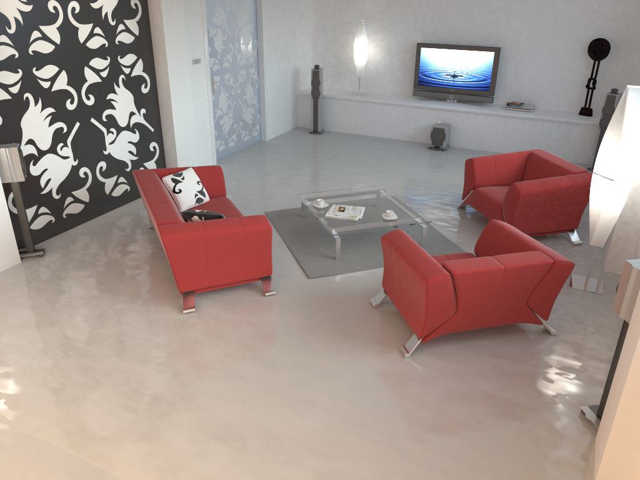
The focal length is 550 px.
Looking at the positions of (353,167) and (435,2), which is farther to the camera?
(435,2)

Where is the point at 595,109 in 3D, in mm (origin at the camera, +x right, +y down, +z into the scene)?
(4320, -2040, 8678)

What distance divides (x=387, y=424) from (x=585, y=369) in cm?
158

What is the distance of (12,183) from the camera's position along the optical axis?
5.17m

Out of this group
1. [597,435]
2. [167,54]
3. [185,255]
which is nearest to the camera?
[597,435]

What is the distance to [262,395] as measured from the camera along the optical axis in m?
3.70

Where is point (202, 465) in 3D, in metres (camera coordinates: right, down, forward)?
(-0.67, 1.29, 3.16)

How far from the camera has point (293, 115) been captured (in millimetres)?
10189

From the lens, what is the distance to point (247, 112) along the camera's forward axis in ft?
29.4

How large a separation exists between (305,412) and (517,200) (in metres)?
3.22

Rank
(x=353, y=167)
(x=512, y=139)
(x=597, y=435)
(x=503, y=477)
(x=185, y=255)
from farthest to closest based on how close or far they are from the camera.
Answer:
(x=512, y=139), (x=353, y=167), (x=185, y=255), (x=597, y=435), (x=503, y=477)

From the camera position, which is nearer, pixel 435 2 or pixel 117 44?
pixel 117 44

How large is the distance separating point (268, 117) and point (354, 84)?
6.30 feet

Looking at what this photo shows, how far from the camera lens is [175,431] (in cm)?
340

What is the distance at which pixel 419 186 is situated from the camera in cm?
747

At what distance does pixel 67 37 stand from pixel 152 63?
1257 millimetres

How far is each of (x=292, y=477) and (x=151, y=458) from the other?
829 millimetres

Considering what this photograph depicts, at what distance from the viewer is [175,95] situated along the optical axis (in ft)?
22.6

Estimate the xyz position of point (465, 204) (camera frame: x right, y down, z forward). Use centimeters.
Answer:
(173, -43, 660)

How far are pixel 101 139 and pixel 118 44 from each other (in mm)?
1080

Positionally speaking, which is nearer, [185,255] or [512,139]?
[185,255]

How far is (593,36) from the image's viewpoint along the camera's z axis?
8319 millimetres

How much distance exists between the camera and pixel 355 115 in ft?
32.3
